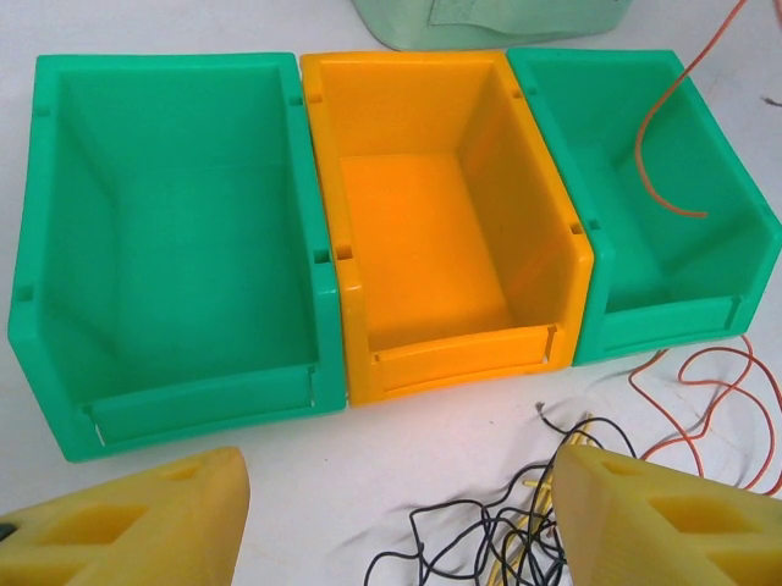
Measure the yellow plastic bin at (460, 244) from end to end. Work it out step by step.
True size ≈ 17.9 cm
Edge pixels: (431, 53), (478, 378)
Apparent size = √((478 - 431)² + (378 - 53)²) = 328 px
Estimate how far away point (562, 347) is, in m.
0.246
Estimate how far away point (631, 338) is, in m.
0.260
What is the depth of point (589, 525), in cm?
7.7
